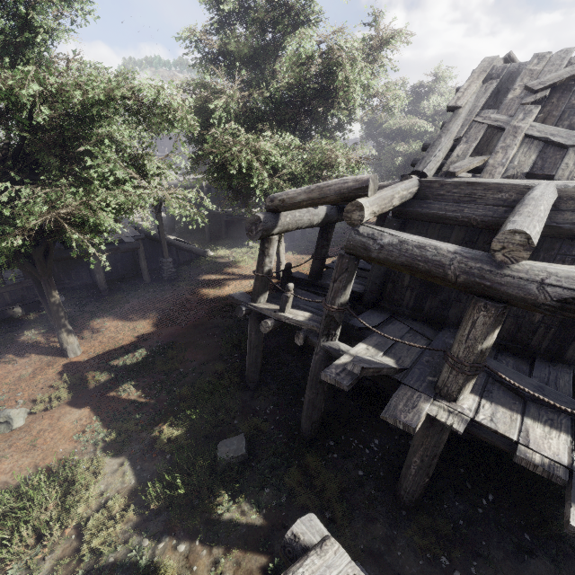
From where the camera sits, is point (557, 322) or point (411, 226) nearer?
point (557, 322)

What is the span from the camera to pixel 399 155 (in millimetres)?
22141

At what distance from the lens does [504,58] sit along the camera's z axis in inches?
316

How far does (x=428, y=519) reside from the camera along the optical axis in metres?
5.02

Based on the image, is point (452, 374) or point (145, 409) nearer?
point (452, 374)

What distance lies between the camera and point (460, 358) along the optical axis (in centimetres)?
411

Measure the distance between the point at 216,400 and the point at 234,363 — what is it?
6.88 ft

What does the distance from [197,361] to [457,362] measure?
8.17 metres

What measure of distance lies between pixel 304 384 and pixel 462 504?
4524 mm

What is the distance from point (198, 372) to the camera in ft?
30.8

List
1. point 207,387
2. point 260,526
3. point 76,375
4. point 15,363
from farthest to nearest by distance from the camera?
1. point 15,363
2. point 76,375
3. point 207,387
4. point 260,526

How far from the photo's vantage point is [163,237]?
1673cm

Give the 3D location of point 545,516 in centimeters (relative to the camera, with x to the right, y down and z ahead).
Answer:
(466, 413, 519)

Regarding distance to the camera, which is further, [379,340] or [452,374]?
[379,340]

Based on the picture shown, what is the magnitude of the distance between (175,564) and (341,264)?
5665mm

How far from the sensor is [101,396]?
8.52 metres

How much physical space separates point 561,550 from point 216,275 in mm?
16466

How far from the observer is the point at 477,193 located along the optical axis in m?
5.41

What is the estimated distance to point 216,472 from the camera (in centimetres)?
621

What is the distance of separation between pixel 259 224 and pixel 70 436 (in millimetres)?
7204

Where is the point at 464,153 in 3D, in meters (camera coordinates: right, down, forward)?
(3.99, -3.04, 6.50)

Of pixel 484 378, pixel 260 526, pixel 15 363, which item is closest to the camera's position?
pixel 484 378

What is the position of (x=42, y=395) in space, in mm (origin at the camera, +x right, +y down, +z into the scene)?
(-7385, 3266, 8672)
